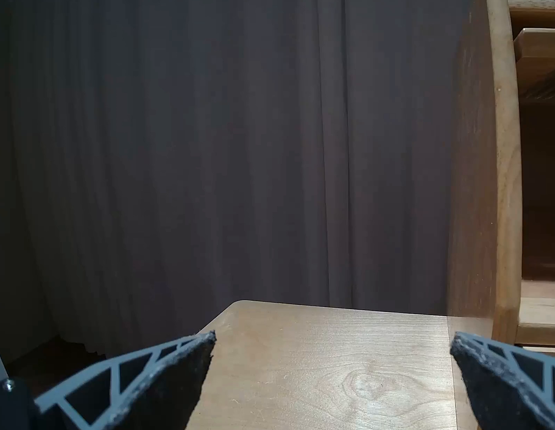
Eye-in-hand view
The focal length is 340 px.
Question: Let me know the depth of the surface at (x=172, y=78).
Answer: 1.25 m

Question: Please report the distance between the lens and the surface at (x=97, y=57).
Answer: 1.39 m

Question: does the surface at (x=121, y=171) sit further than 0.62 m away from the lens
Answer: Yes

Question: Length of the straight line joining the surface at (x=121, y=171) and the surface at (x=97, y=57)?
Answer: 0.48 m

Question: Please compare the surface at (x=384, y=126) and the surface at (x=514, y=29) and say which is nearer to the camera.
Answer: The surface at (x=514, y=29)

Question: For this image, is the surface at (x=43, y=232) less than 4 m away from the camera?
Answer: Yes

